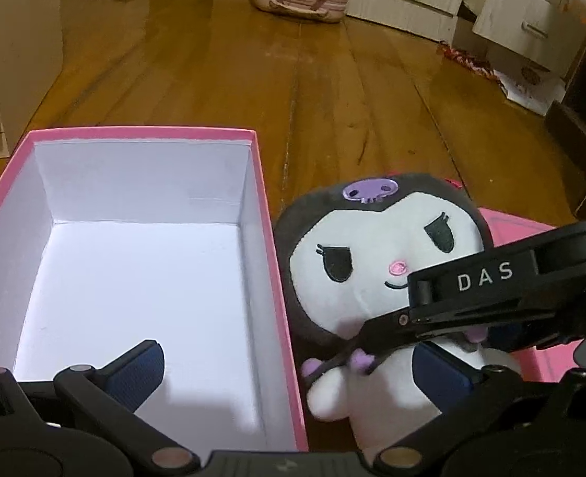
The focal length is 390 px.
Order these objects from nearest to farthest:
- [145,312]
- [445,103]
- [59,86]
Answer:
1. [145,312]
2. [59,86]
3. [445,103]

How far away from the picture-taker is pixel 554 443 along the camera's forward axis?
0.053 metres

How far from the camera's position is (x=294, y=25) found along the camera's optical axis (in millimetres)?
878

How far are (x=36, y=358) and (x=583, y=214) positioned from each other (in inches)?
29.16

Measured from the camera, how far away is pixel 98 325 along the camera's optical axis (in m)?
0.242

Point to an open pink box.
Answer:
(270,264)

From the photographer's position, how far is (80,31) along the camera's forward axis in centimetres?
67.0

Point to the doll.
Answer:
(379,264)

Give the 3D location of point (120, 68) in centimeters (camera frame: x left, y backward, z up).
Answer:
(28.5, -56.0, 28.7)

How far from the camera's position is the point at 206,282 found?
0.950 ft

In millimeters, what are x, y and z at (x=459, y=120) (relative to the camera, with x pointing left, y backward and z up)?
(-316, -669, 226)

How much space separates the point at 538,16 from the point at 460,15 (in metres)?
0.271

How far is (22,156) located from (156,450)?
10.27 inches

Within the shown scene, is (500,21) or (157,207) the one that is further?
(500,21)

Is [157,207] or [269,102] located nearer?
[157,207]

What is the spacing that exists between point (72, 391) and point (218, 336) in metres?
0.188

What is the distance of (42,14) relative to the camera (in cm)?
38.9

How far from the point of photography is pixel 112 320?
0.247m

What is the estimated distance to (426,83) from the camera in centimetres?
76.6
